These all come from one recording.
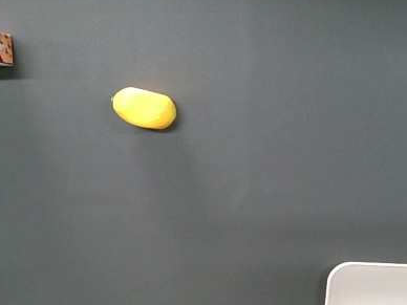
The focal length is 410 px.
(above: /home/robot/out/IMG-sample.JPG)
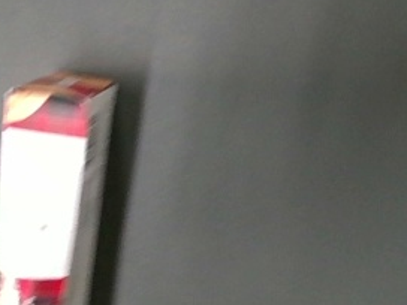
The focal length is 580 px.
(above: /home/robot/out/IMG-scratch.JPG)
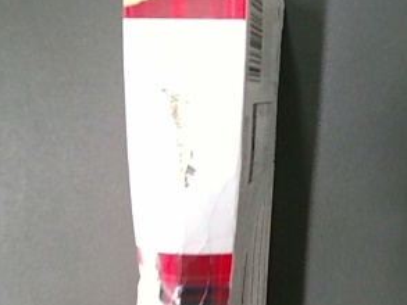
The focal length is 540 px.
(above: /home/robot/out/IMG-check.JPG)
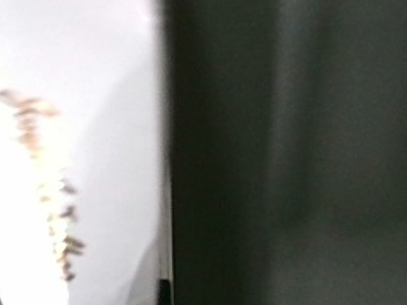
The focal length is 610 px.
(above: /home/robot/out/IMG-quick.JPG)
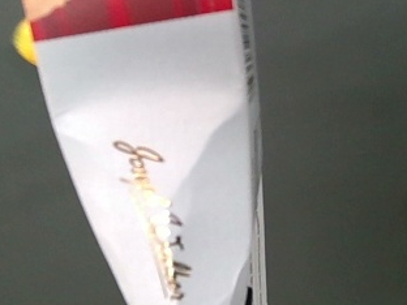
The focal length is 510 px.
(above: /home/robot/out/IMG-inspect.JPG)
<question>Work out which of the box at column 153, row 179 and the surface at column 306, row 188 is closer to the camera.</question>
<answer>The box at column 153, row 179</answer>
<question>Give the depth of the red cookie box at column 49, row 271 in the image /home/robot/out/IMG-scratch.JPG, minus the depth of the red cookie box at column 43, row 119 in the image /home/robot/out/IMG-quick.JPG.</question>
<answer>8.3 inches</answer>
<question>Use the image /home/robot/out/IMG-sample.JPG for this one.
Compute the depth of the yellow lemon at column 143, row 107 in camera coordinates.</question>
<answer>About 21.6 inches</answer>
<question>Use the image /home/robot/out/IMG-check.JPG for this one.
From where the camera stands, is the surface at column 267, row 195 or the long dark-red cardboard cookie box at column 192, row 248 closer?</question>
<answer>The long dark-red cardboard cookie box at column 192, row 248</answer>
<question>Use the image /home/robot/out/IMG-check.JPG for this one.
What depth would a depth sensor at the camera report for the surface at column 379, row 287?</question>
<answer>About 9.9 inches</answer>
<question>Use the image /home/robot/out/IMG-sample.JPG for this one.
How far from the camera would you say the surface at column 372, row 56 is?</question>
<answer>About 22.0 inches</answer>
